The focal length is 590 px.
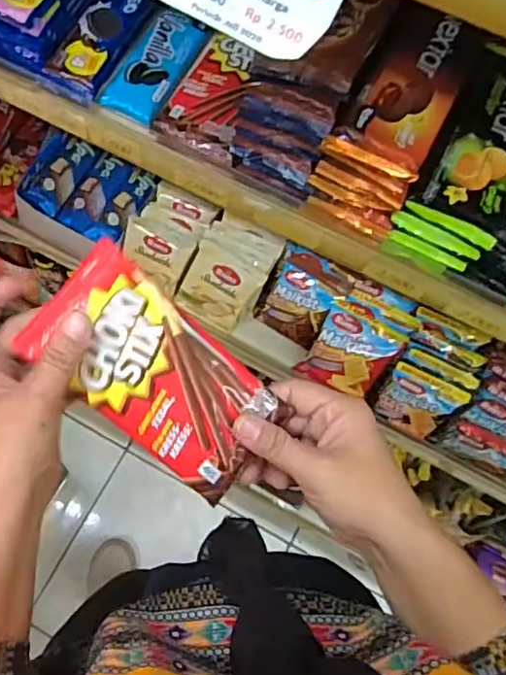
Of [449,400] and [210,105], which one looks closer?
[210,105]

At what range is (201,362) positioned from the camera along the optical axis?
32.1 centimetres

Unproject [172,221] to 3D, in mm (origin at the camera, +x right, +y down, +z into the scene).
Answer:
(-96, -130, 677)

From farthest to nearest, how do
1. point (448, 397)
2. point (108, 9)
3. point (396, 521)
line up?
point (448, 397)
point (108, 9)
point (396, 521)

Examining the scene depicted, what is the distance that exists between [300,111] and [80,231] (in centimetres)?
35.0

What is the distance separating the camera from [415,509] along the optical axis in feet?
1.059

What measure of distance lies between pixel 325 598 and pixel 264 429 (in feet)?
0.437

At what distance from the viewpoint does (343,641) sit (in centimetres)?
35.0

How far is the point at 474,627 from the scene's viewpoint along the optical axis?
1.047ft

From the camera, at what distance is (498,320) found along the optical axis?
50.3 cm

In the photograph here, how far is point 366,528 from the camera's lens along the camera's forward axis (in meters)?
0.318

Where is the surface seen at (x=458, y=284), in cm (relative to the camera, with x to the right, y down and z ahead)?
(14.9, -3.8, 48.7)

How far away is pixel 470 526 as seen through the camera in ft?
2.872

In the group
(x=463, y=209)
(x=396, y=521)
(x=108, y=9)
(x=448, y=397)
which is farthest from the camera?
(x=448, y=397)

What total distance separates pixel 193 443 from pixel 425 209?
248 millimetres

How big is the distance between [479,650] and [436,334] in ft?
1.348

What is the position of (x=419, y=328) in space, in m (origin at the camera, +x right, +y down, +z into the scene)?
(0.172, -0.007, 0.688)

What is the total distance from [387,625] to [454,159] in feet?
1.062

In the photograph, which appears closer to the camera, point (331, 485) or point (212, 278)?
point (331, 485)

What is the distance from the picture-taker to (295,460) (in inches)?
12.65

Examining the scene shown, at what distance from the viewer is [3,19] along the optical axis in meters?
0.454

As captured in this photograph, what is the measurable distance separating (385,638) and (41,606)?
1042mm

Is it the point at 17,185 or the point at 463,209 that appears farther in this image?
the point at 17,185
